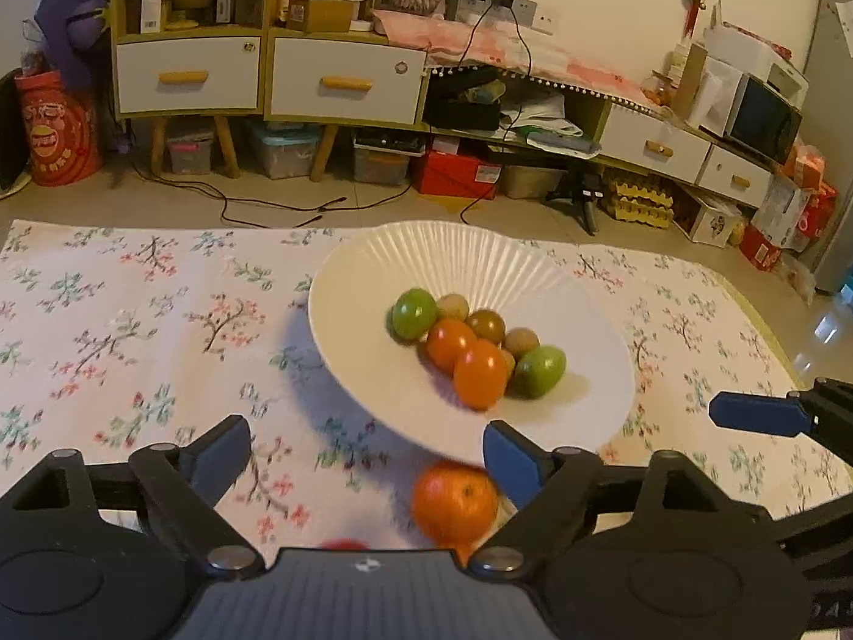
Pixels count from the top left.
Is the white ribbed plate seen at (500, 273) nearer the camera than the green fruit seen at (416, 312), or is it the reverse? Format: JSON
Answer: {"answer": "green fruit"}
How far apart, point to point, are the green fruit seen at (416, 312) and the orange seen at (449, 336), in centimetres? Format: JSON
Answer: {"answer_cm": 2.6}
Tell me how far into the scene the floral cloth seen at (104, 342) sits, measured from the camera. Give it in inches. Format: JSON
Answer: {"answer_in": 10.4}
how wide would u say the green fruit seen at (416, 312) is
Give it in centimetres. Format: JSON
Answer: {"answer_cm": 3.3}
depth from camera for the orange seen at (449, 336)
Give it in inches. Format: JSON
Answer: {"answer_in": 10.6}
